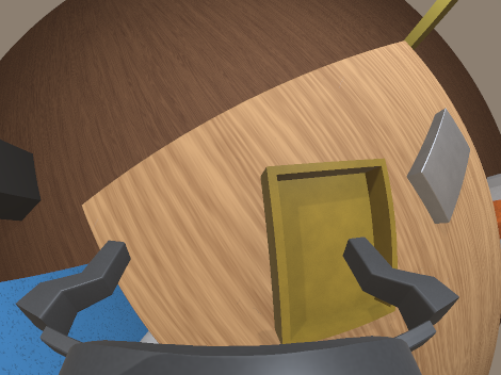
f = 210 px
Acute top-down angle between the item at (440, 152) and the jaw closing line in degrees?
42
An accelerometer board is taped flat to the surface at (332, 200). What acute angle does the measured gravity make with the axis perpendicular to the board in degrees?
0
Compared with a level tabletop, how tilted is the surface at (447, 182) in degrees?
0
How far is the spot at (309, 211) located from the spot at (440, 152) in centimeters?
20.4
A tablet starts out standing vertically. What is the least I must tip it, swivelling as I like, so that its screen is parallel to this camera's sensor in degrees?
79
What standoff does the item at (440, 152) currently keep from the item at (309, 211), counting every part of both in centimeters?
6.5
